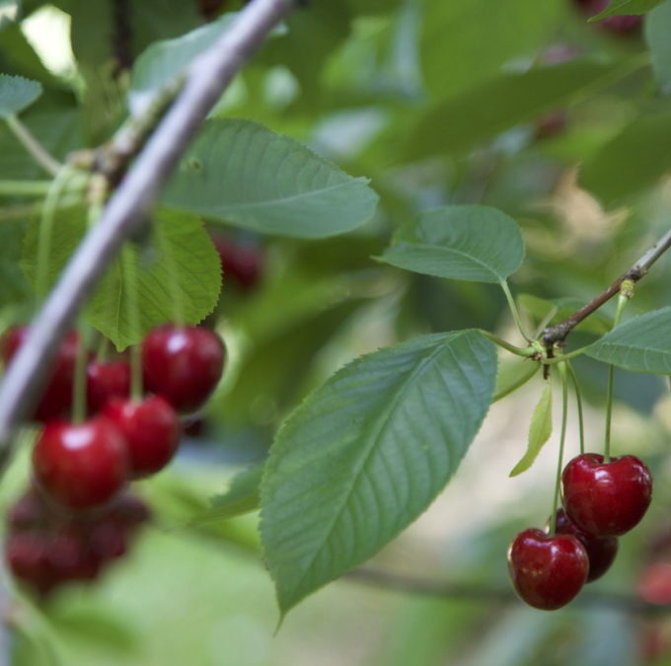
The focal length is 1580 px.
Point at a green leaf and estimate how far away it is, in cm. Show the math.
Pixel: (369, 455)
Edge pixels: (270, 571), (478, 333)
Apparent span = sqrt((478 - 270)**2 + (571 - 333)**2) = 316 px
True span ~ 7.9 cm
Depth = focal length * true span / apparent span = 1580 * 7.9 / 316 = 39.5 cm
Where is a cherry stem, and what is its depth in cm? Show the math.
Pixel: (561, 442)
Edge pixels: (554, 535), (565, 365)
Apparent span = sqrt((565 - 554)**2 + (535 - 365)**2) = 170 px
True span ~ 4.6 cm
Depth = focal length * true span / apparent span = 1580 * 4.6 / 170 = 42.8 cm
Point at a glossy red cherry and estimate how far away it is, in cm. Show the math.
Pixel: (81, 462)
Edge pixels: (33, 467), (126, 458)
Apparent span = sqrt((126 - 33)**2 + (467 - 458)**2) = 93 px
True span ~ 2.2 cm
Depth = focal length * true span / apparent span = 1580 * 2.2 / 93 = 37.4 cm
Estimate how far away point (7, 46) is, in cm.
56.8
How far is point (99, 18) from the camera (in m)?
0.56
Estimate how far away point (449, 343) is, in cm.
41.9
